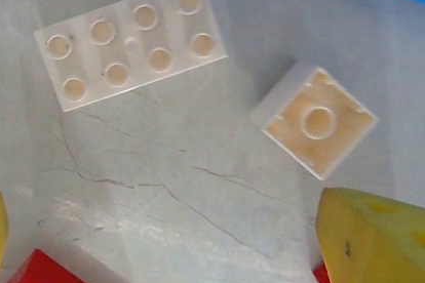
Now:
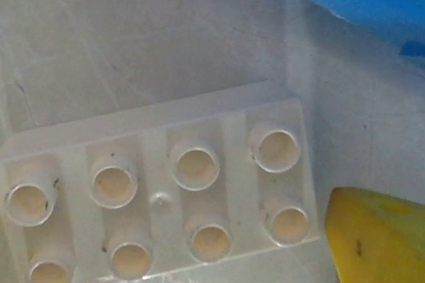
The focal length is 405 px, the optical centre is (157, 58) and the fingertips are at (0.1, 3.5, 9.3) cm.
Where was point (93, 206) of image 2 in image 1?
[93, 48]
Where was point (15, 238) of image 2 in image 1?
[52, 69]
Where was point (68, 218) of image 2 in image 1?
[80, 56]
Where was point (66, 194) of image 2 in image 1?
[77, 42]
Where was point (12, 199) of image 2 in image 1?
[49, 44]
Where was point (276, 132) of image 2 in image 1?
out of view
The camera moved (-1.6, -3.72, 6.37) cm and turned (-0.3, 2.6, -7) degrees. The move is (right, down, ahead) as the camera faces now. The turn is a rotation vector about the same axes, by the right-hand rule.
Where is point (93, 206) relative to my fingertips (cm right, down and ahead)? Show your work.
In image 1: (93, 48)
Lens distortion: small
Without the rotation = (93, 48) rotated by (0.3, -2.6, 7) degrees = (76, 37)
Disparity in y = 37 − 206 = -169 px
Pixels from centre = 37 − 58 = -21 px
Depth = (focal length × move down − pixels from centre × move ahead) ÷ disparity = (405 × (-3.72) − (-21) × 6.37) ÷ (-169) = (-1506.6 − (-133.77)) ÷ (-169) = -1372.83 ÷ (-169) = 8.1 cm
Right of the camera = (x − centre x) × depth ÷ focal length = (93 − 157) × 8.1 ÷ 405 = -1.3 cm
Down from the camera = (y − centre y) × depth ÷ focal length = (206 − 58) × 8.1 ÷ 405 = 3.0 cm
From the fingertips = (right, down, depth) − fingertips = (-1.3, 3.0, 8.1) − (0.1, 3.5, 9.3) = (-1.4, -0.5, -1.2) cm
Would the fingertips close on that exact spot? yes
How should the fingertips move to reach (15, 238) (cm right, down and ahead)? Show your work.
In image 1: (52, 69)
Lens distortion: small
Without the rotation = (52, 69) rotated by (0.3, -2.6, 7) degrees = (32, 53)
Disparity in y = 53 − 238 = -185 px
Pixels from centre = 53 − 58 = -5 px
Depth = (focal length × move down − pixels from centre × move ahead) ÷ disparity = (405 × (-3.72) − (-5) × 6.37) ÷ (-185) = (-1506.6 − (-31.85)) ÷ (-185) = -1474.75 ÷ (-185) = 8.0 cm
Right of the camera = (x − centre x) × depth ÷ focal length = (15 − 157) × 8.0 ÷ 405 = -2.8 cm
Down from the camera = (y − centre y) × depth ÷ focal length = (238 − 58) × 8.0 ÷ 405 = 3.6 cm
From the fingertips = (right, down, depth) − fingertips = (-2.8, 3.6, 8.0) − (0.1, 3.5, 9.3) = (-2.9, 0.1, -1.3) cm
Would the fingertips close on that exact spot? maybe
